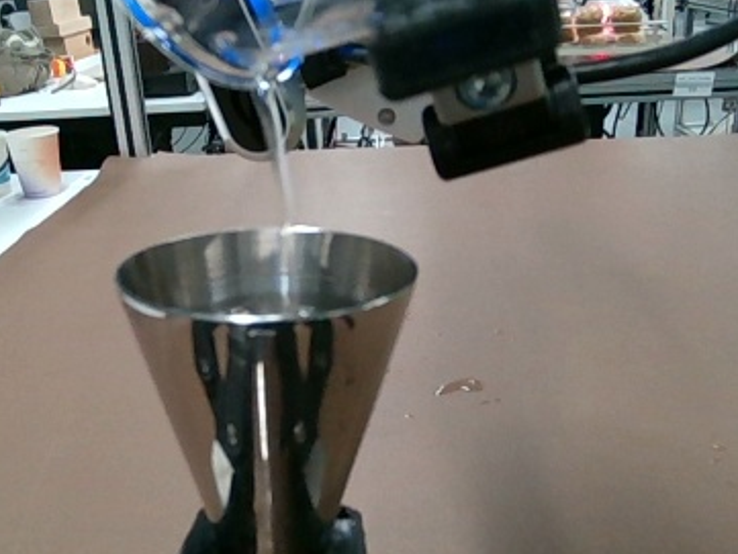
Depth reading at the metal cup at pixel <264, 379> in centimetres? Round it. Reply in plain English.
I'd say 11cm.
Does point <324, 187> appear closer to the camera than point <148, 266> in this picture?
No
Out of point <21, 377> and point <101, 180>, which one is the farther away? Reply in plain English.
I think point <101, 180>.
